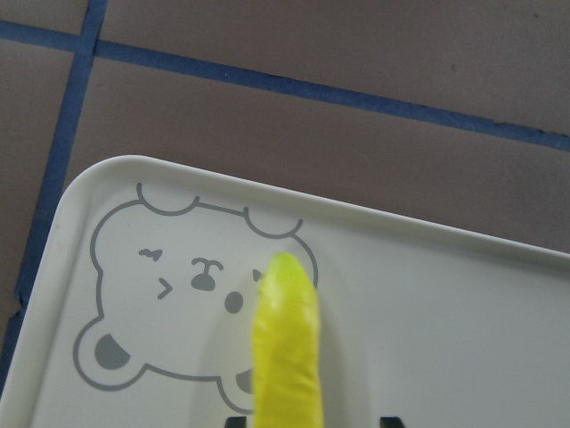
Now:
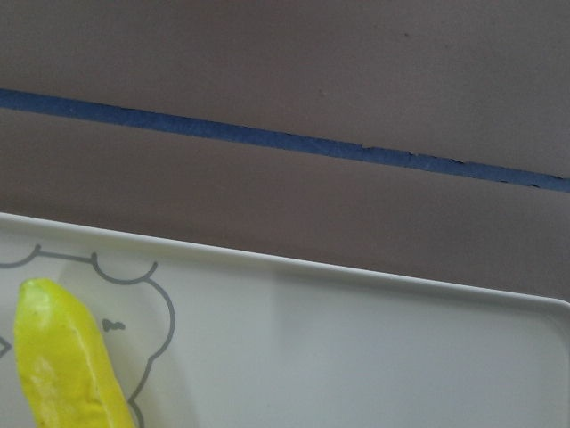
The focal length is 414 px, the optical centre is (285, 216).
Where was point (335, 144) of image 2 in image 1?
[467, 117]
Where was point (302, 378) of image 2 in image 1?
[436, 343]
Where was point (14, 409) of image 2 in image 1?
[171, 348]
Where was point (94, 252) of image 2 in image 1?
[246, 206]
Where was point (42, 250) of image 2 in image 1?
[201, 201]
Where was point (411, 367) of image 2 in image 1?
[544, 342]
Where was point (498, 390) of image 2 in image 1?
out of view
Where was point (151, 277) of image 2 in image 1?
[297, 233]
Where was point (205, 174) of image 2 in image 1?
[345, 140]
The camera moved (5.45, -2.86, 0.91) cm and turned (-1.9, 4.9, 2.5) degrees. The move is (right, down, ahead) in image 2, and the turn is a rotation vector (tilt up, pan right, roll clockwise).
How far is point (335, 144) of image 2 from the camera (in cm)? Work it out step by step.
In image 1: (467, 117)
Lens distortion: small
Without the rotation = (467, 117) rotated by (1.9, -4.9, -2.5) degrees = (423, 99)
Parallax in x = 423 - 335 = 88 px
Pixels from centre = 423 - 285 = 138 px
Depth = (focal length * move right - pixels from centre * move ahead) / parallax = (414 * 5.45 - 138 * 0.91) / 88 = (2256.3 - 125.58) / 88 = 2130.72 / 88 = 24.2 cm
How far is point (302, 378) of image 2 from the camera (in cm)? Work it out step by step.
In image 1: (436, 343)
Lens distortion: small
Without the rotation = (436, 343) rotated by (1.9, -4.9, -2.5) degrees = (401, 319)
Parallax in x = 401 - 302 = 99 px
Pixels from centre = 401 - 285 = 116 px
Depth = (focal length * move right - pixels from centre * move ahead) / parallax = (414 * 5.45 - 116 * 0.91) / 99 = (2256.3 - 105.56) / 99 = 2150.74 / 99 = 21.7 cm
